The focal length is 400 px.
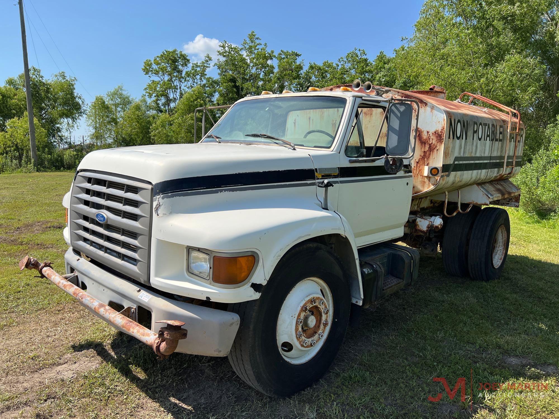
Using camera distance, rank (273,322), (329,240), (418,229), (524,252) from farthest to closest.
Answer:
(524,252) → (418,229) → (329,240) → (273,322)

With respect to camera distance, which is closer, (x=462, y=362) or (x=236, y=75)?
(x=462, y=362)

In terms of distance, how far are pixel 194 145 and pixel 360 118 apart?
1.60 meters

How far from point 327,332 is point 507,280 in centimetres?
427

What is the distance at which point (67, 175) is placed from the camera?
19969 mm

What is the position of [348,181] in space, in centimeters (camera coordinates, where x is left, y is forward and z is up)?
(-62, 355, 25)

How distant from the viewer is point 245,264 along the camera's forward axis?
8.04 feet

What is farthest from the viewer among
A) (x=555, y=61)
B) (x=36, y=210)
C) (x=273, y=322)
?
(x=555, y=61)

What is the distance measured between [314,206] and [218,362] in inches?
63.9

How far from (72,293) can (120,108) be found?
57924 mm

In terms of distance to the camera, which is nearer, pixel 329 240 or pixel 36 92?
pixel 329 240

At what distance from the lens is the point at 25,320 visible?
4.12m

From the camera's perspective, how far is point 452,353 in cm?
379

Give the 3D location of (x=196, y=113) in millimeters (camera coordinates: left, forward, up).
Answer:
(996, 4754, 1150)

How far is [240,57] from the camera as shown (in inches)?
1486

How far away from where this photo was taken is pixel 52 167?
24656mm

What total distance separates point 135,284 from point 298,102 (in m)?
2.25

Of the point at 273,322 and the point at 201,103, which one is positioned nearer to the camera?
the point at 273,322

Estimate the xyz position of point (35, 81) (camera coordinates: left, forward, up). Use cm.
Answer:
(2039, 3309, 1064)

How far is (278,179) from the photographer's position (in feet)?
9.98

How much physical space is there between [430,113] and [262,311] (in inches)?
130

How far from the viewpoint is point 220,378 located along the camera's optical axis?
3256 millimetres

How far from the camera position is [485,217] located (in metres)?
5.98
